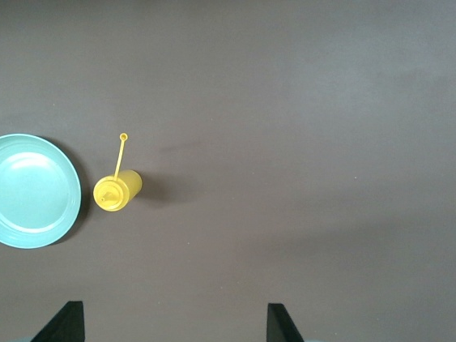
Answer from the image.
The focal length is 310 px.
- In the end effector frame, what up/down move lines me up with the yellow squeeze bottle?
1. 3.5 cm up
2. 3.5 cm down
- 1.
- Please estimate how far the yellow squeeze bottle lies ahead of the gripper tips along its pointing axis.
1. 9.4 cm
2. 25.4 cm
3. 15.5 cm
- 2.
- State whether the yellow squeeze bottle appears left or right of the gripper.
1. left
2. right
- 1.
